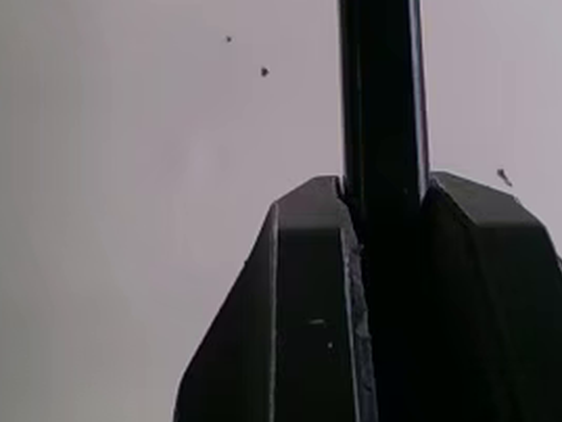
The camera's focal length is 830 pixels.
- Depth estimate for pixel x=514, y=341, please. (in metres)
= 0.065
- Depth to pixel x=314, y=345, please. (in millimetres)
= 65
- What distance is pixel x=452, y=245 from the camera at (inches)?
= 3.1
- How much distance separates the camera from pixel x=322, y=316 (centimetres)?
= 6.8
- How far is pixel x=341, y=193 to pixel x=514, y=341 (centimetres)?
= 3.1
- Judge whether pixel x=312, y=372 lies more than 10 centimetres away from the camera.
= Nope.
